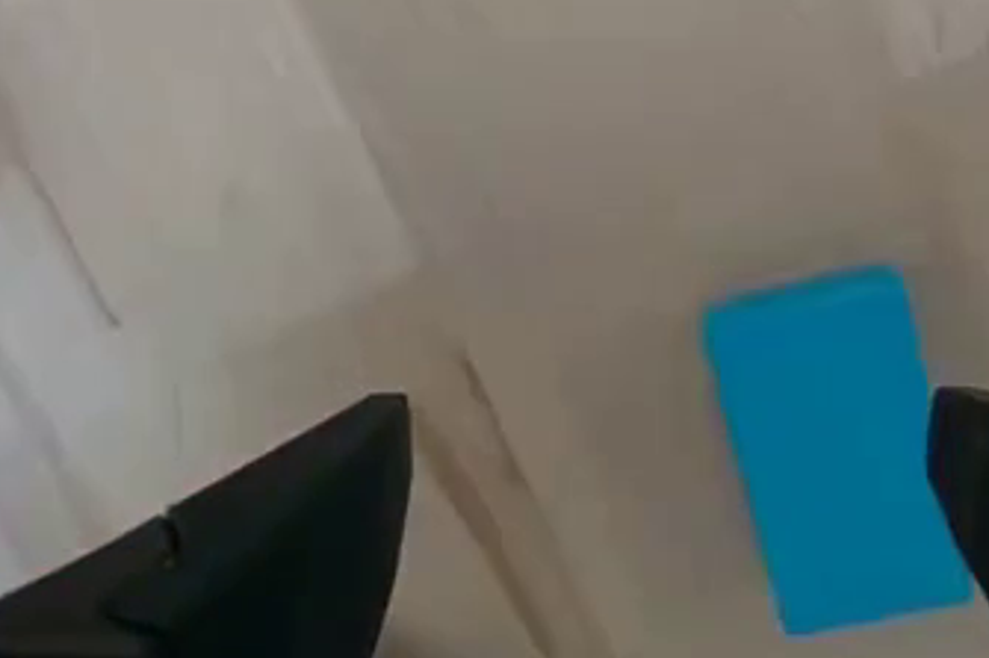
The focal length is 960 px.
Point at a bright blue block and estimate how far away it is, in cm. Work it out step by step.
Pixel: (822, 382)
Endpoints: (798, 285), (877, 618)
Span in pixels = sqrt((877 - 798)**2 + (618 - 285)**2) = 342 px
Physical span ~ 6.2 cm
Depth = focal length * physical span / span in pixels = 960 * 6.2 / 342 = 17.4 cm
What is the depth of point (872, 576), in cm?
17.0
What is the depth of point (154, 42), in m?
0.184
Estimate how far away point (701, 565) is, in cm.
19.3
